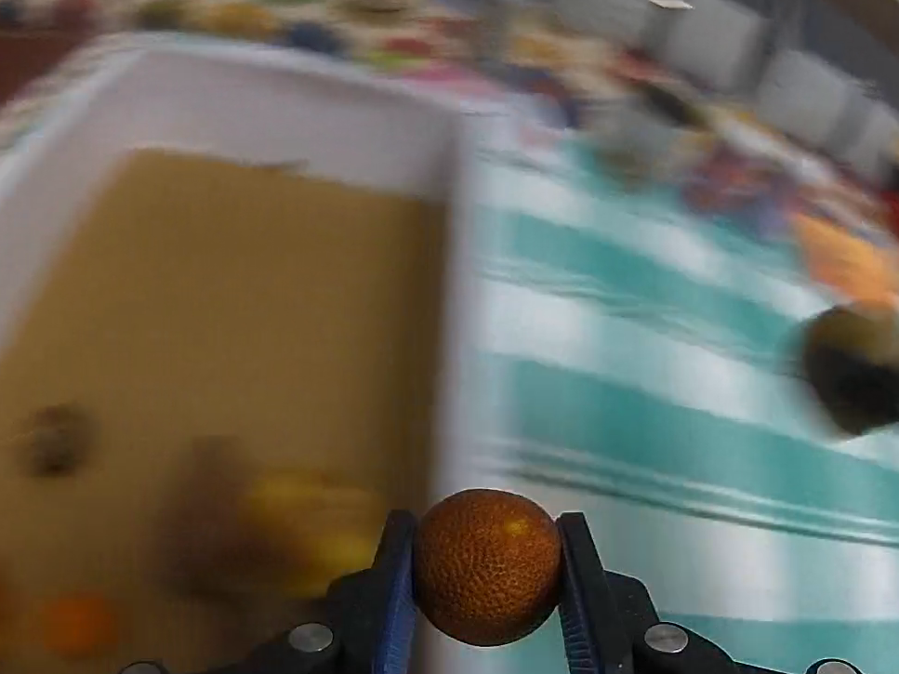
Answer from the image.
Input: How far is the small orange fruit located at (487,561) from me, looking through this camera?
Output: Looks like 4.2 in.
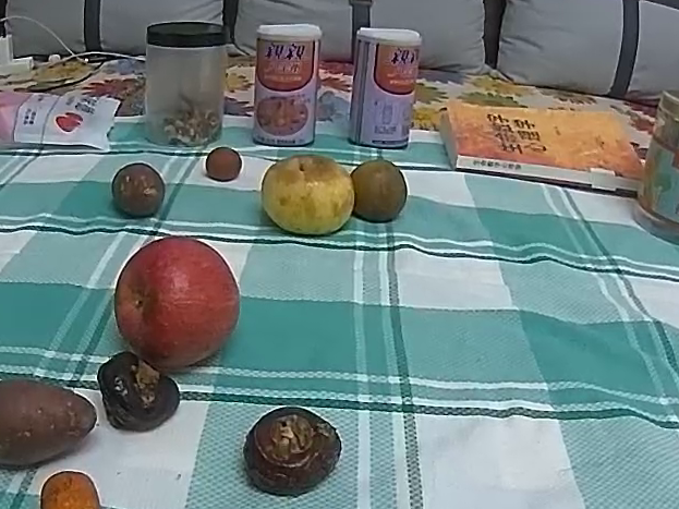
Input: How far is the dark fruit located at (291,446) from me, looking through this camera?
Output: Looks like 11.1 in.
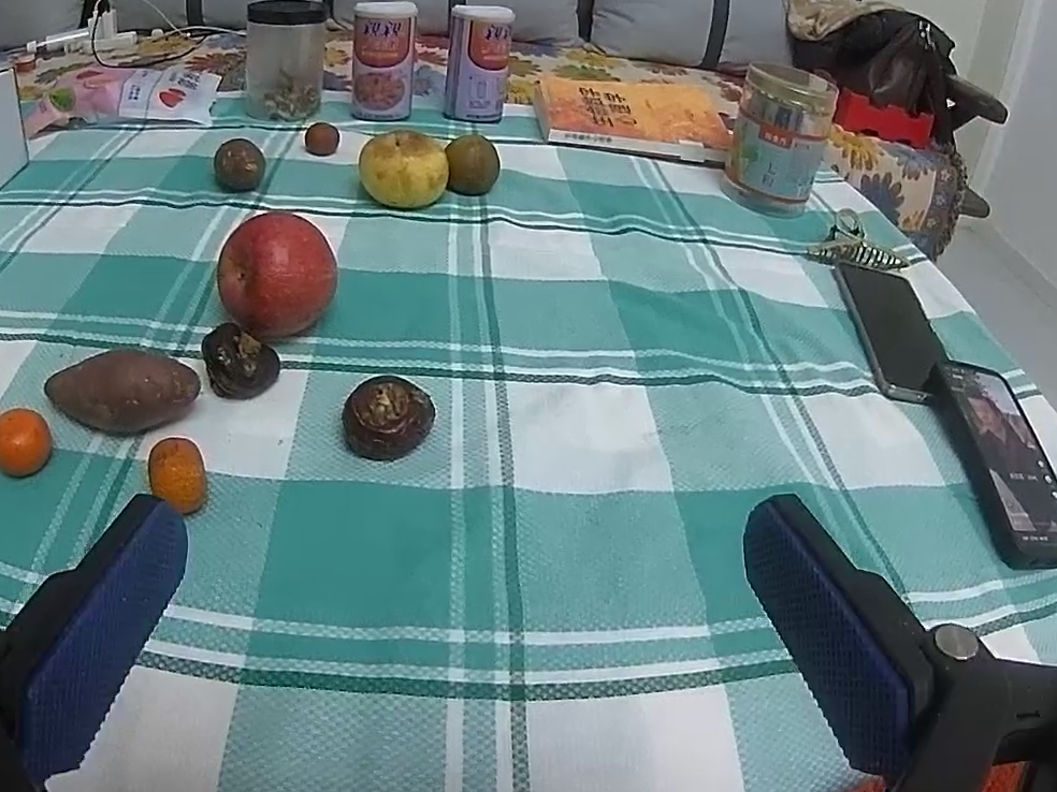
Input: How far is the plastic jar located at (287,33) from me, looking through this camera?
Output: Looks like 23.8 in.
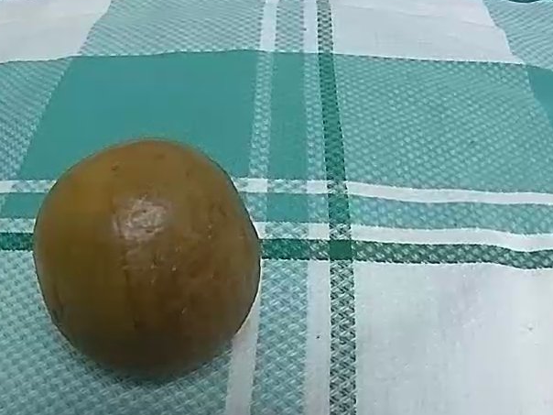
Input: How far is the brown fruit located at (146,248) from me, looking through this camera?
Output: Looks like 3.9 in.
